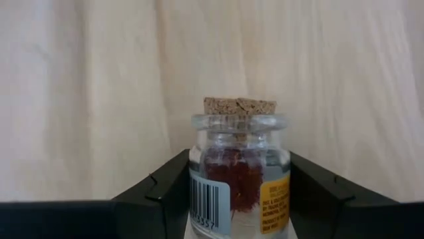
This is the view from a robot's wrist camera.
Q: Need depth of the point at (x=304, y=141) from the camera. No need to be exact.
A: About 12 centimeters
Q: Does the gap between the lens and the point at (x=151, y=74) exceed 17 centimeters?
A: No
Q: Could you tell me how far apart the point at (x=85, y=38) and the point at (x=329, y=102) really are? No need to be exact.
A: About 15 centimeters
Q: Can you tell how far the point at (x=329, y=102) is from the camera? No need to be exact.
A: About 12 centimeters
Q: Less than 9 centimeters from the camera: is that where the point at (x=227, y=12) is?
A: No
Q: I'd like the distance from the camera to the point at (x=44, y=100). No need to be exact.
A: About 13 centimeters
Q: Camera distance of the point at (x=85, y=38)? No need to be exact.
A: About 14 centimeters
